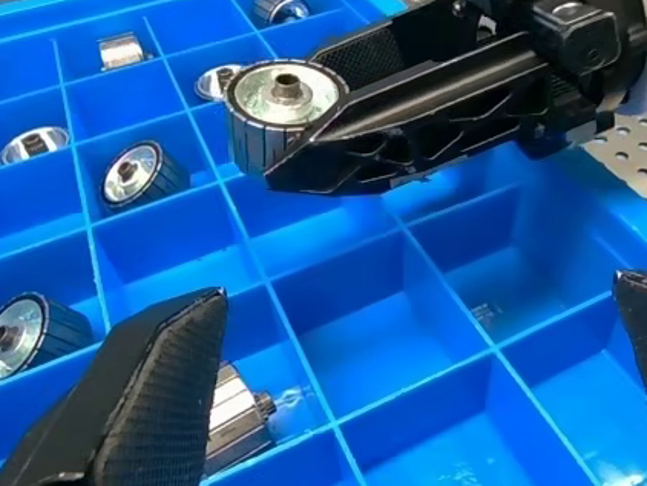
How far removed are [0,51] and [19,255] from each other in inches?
5.69

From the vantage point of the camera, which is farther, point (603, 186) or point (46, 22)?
point (46, 22)

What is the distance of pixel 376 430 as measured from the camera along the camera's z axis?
0.179m

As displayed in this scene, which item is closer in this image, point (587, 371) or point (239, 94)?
point (239, 94)

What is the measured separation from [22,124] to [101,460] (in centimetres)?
26.5

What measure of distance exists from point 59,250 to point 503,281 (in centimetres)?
16.6

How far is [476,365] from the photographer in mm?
176

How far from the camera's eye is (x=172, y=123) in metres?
0.264

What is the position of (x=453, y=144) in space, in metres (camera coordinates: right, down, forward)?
(0.038, -0.029, 0.174)

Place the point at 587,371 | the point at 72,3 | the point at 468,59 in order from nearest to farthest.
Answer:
the point at 468,59
the point at 587,371
the point at 72,3

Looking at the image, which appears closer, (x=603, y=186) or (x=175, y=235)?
(x=603, y=186)

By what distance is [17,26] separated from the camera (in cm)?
30.7

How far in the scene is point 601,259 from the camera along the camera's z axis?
7.57 inches

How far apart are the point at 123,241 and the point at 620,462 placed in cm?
18.8

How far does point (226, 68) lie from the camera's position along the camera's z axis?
11.75 inches

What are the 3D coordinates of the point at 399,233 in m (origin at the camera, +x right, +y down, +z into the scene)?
(0.026, -0.003, 0.206)

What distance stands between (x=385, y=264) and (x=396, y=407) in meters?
0.057

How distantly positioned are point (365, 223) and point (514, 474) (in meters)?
0.116

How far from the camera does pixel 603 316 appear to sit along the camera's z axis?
0.623ft

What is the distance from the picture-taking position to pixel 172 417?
8.0 centimetres

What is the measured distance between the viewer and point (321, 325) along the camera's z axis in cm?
22.8

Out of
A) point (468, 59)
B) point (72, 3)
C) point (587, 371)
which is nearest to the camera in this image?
point (468, 59)

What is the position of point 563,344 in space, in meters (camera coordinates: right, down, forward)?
(0.078, 0.033, 0.193)
